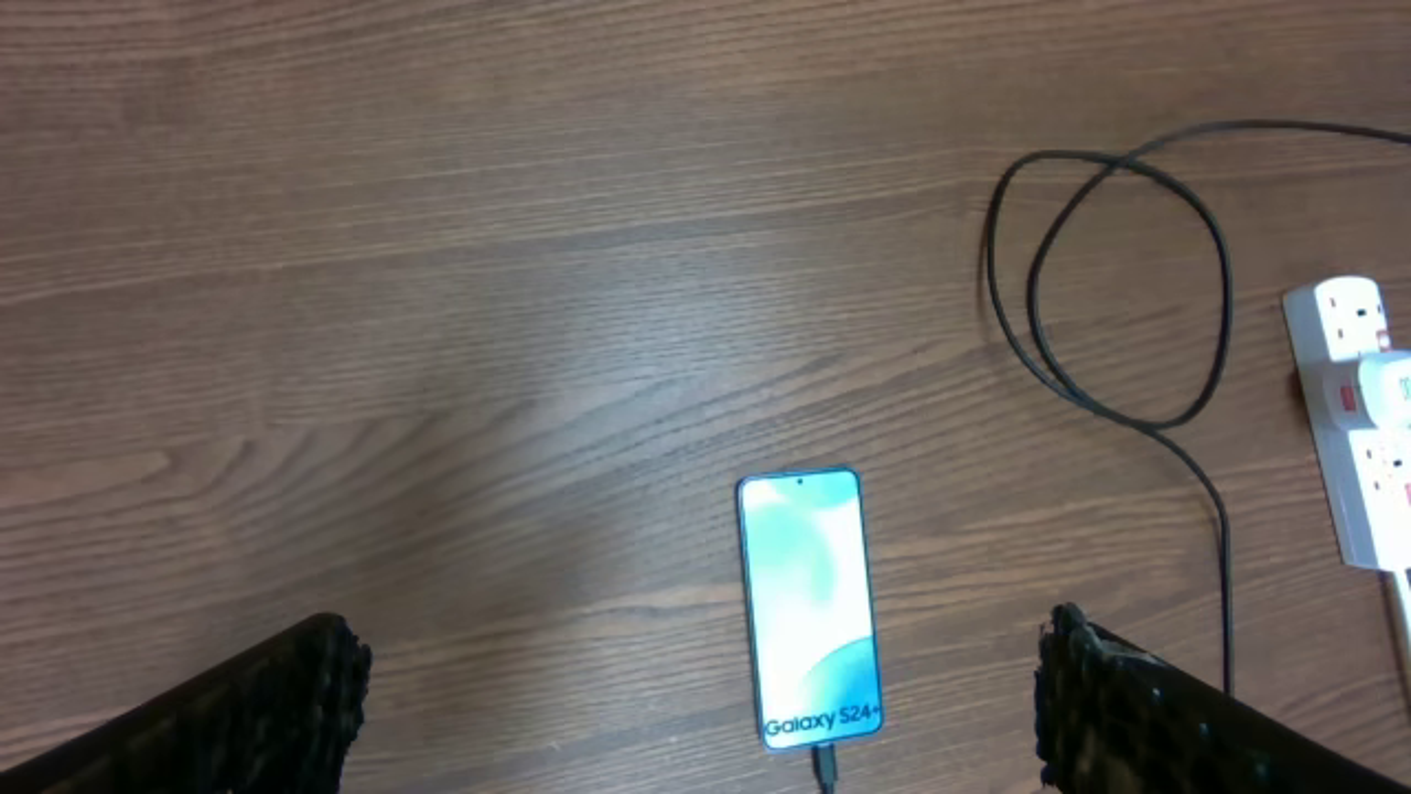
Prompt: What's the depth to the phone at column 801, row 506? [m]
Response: Approximately 0.424 metres

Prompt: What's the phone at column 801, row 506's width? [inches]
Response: Approximately 2.9 inches

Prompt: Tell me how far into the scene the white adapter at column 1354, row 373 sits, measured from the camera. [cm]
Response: Approximately 47.2 centimetres

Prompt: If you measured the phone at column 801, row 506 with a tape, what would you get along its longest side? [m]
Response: Approximately 0.156 metres

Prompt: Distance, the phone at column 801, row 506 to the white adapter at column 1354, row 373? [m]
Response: Approximately 0.386 metres

